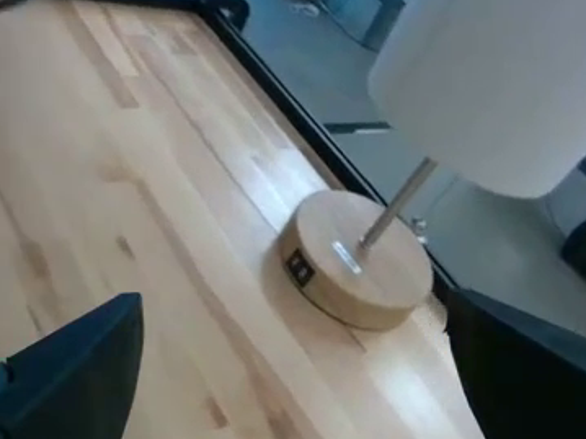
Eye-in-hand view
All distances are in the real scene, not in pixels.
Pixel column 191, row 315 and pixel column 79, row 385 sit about 318 mm from each other.
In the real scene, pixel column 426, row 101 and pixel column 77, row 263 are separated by 259 mm, point to point.
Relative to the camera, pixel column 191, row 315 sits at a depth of 385 mm.
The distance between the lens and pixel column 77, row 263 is 370 mm.
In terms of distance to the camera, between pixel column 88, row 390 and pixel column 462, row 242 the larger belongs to pixel column 462, row 242.
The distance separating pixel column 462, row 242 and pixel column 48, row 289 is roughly 2316 mm.
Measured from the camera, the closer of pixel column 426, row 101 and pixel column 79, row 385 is pixel column 79, row 385.
